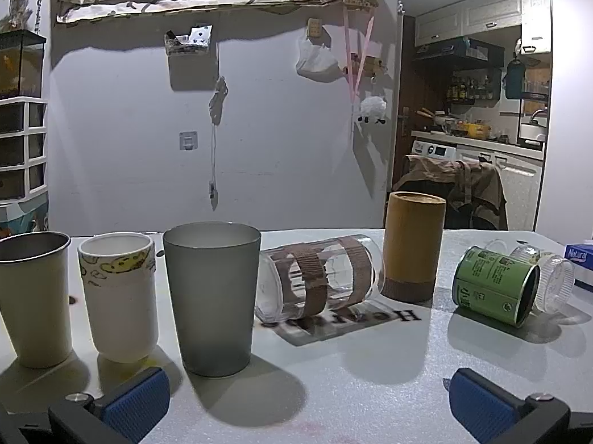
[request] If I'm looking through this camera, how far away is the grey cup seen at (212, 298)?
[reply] 30.7 cm
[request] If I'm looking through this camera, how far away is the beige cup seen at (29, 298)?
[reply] 28.3 cm
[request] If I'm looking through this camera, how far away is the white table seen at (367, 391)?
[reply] 32.6 cm
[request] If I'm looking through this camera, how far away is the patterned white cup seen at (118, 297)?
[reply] 30.4 cm
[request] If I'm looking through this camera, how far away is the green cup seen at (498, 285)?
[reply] 42.0 cm
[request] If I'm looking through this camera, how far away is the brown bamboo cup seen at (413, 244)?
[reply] 47.6 cm
